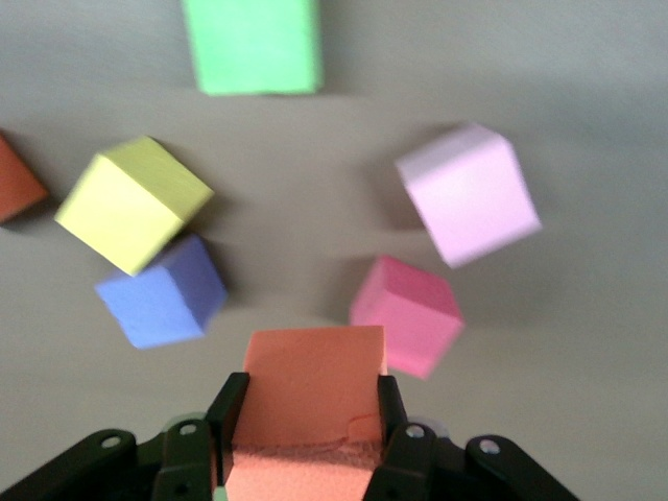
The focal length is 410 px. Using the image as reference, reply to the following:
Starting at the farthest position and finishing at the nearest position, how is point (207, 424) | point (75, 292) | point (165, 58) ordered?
1. point (75, 292)
2. point (165, 58)
3. point (207, 424)

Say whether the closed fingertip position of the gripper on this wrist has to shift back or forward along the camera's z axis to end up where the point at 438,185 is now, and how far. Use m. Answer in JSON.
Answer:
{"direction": "forward", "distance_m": 0.071}

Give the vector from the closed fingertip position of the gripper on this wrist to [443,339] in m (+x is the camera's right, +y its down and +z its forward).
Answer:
(0.086, -0.001, 0.127)

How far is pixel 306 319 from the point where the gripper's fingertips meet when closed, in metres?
0.197

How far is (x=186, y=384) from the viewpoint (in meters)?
0.404

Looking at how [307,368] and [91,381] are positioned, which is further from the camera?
[91,381]

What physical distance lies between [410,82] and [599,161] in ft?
0.484

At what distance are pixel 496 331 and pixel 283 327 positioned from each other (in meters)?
0.190

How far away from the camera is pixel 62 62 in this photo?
273 mm

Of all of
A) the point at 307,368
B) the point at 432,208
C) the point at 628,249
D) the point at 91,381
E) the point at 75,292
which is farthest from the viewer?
the point at 91,381

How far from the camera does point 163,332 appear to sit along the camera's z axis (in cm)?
29.9

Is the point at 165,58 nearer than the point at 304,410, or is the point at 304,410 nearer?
the point at 304,410

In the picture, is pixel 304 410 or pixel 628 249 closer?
pixel 304 410

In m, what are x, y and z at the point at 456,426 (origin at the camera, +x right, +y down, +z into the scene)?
(0.123, 0.176, 0.413)

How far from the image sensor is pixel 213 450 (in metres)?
0.110

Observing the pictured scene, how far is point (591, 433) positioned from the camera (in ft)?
1.341

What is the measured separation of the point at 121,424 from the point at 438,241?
0.400 m

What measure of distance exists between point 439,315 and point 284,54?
19.2 centimetres

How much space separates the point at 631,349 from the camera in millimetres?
359

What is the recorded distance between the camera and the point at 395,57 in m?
0.263

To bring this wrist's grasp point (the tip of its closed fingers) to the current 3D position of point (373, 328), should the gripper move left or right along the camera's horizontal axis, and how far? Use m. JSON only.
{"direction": "right", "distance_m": 0.025}

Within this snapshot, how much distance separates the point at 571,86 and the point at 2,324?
517 mm

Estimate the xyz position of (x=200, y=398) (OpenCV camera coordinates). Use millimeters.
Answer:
(-139, 147, 412)

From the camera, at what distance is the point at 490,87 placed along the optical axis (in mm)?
268

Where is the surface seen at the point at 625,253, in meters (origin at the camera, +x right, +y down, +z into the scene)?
(0.229, -0.001, 0.318)

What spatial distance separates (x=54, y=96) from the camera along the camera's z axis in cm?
28.4

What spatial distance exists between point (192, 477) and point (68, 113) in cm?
29.9
